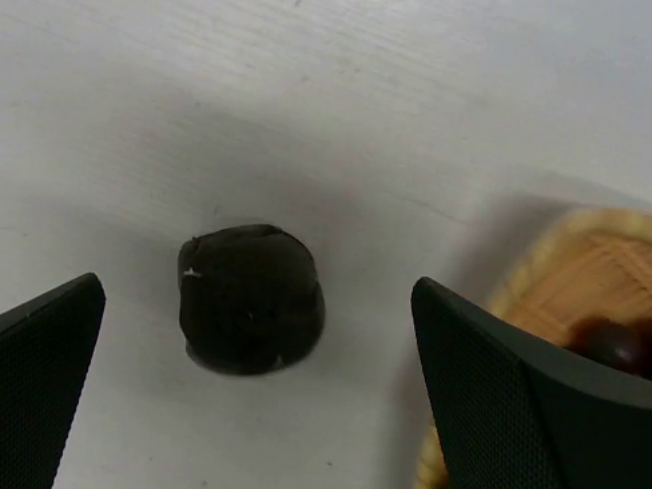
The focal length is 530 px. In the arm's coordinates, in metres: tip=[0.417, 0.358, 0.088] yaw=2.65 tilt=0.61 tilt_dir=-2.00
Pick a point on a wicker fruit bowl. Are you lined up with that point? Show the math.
Wicker fruit bowl: pixel (623, 265)
Spot straight below the gripper: (261, 258)
Error right in the image ≈ 0.124 m
Error up in the image ≈ -0.004 m
Image right, in the arm's axes = (cos(yaw), sin(yaw)) = (cos(2.65), sin(2.65)) = (-0.882, 0.472)
Image up, in the arm's axes = (-sin(yaw), cos(yaw)) = (-0.472, -0.882)
Move = error right × image right + error up × image up = 0.124 × (-0.882, 0.472) + (-0.004) × (-0.472, -0.882) = (-0.107, 0.062) m
Target = tip + move = (0.417, 0.358) + (-0.107, 0.062) = (0.310, 0.420) m
Distance to move = √((-0.107)² + 0.062²) = 0.124 m
Lined up (within 0.02 m)? 0.124 ≥ 0.02, so no
